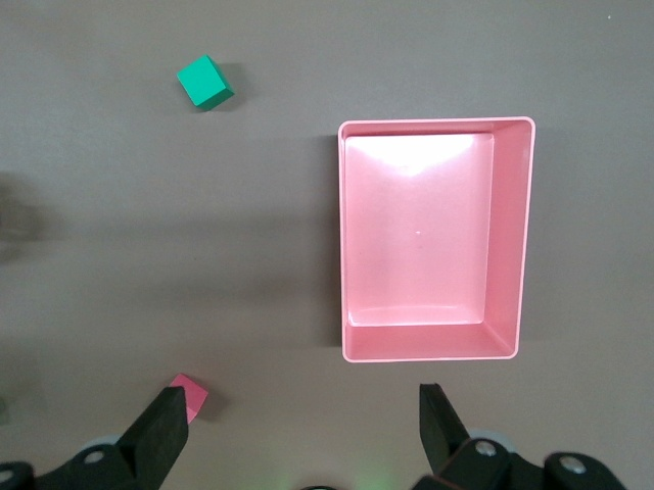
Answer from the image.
**Question:** Using screen coordinates where y increases downward, is the dy needed to move a cursor from the pink cube located at <196, 393> to the green cube located at <202, 81> positive or negative? Format: JSON
**Answer:** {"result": "negative"}

**Question:** After rotating the image 180 degrees, would the green cube located at <202, 81> be shown higher than the pink cube located at <196, 393>? Format: JSON
**Answer:** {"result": "no"}

